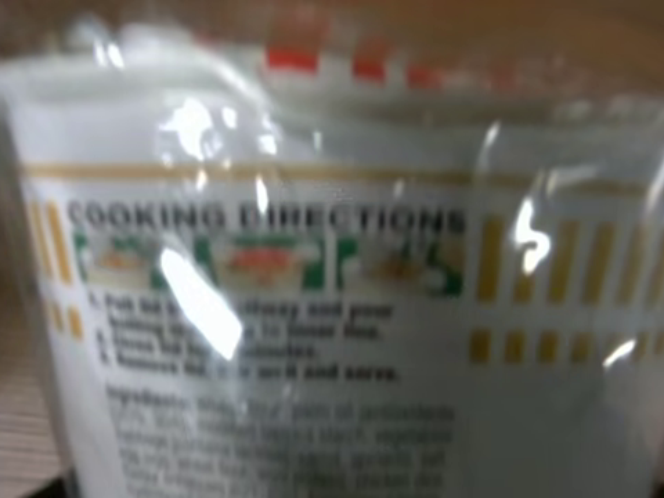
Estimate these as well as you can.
What's the depth of the spot at [112, 36] in this frame? Reply in plain English. Answer: Looks like 28.4 centimeters.
Could you tell me how far apart the spot at [51, 68] and the spot at [13, 287] really are? Reply in plain English. Answer: The distance is about 13.6 centimeters.
In this picture, how far from the camera is the spot at [51, 68]? Reply in plain English. Answer: The spot at [51, 68] sits about 27.9 centimeters away.
How far is the spot at [230, 25] from me, looking through this camera? Reply in plain English. Answer: Looks like 29.4 centimeters.
what depth is the spot at [101, 57] at
Reply in plain English. Answer: I'd estimate 28.3 centimeters.
The spot at [13, 287] — depth? Reply in plain English. Answer: Close to 28.9 centimeters.
Give the depth of the spot at [10, 204] relative to the camera. Reply in plain English. Answer: It's roughly 28.5 centimeters from the lens.
